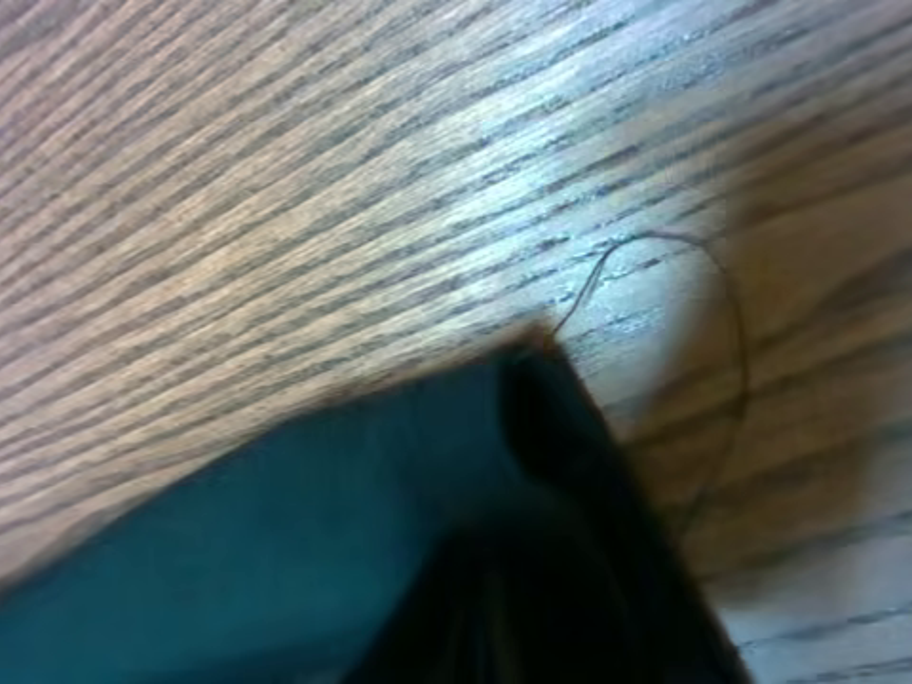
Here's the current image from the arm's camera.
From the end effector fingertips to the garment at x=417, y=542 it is 10 millimetres.
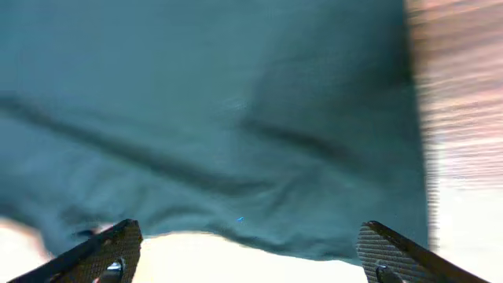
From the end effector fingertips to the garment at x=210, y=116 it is 99 millimetres.
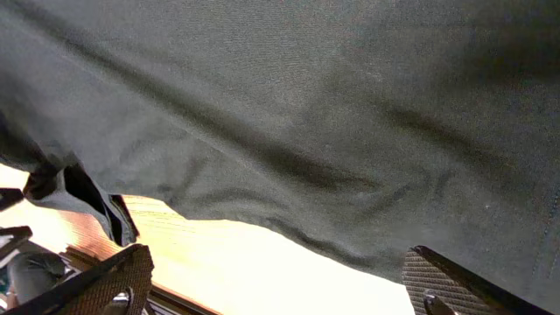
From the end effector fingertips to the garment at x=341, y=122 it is 89 millimetres.
